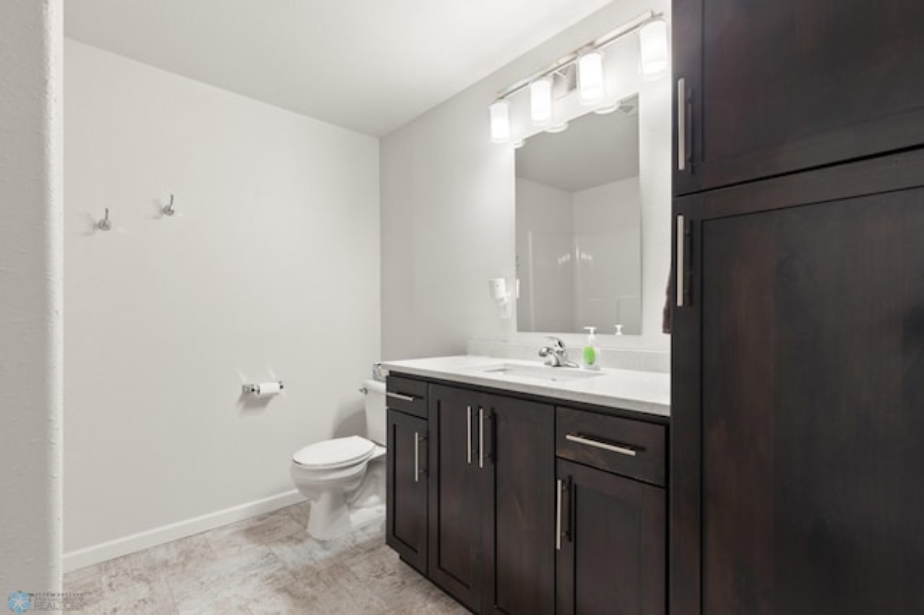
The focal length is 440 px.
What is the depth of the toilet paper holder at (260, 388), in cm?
263.3
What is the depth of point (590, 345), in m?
1.886
